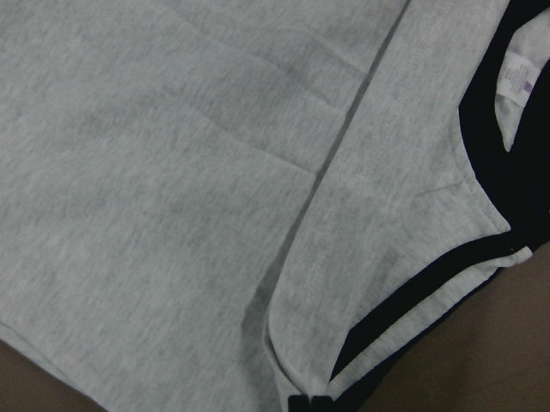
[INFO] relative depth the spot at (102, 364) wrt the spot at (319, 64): -0.031 metres
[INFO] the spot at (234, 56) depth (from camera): 0.215 metres
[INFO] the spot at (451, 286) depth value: 0.193 metres
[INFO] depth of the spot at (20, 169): 0.199 metres
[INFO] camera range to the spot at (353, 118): 0.208 metres
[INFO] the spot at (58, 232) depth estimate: 0.194 metres
